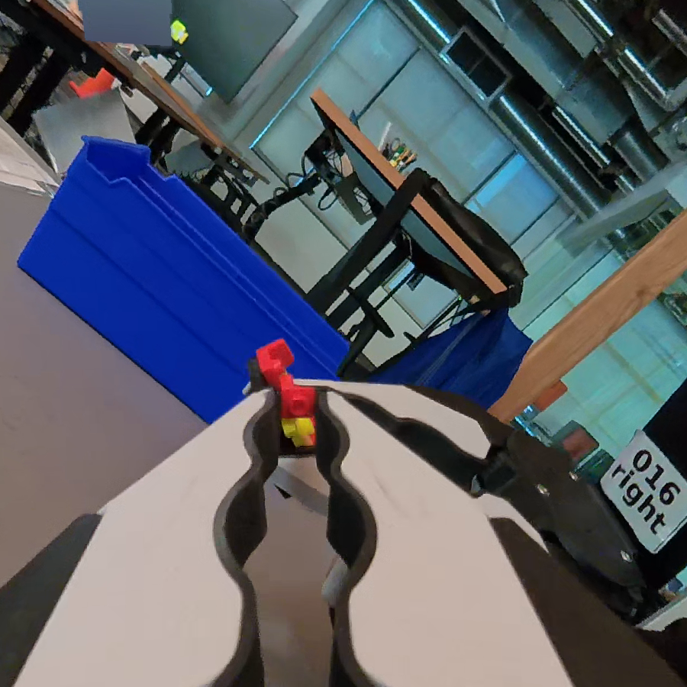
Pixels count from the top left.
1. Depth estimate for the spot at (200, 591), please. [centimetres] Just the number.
7.6
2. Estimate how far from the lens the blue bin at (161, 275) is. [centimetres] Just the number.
44.8
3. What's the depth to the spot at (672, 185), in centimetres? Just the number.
408.5
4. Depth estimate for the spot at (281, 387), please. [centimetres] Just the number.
14.4
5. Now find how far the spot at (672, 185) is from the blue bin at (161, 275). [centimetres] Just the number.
427.2
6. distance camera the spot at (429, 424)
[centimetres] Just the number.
21.1
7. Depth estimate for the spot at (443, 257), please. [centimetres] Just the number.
180.1
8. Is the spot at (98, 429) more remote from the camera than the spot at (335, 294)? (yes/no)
no
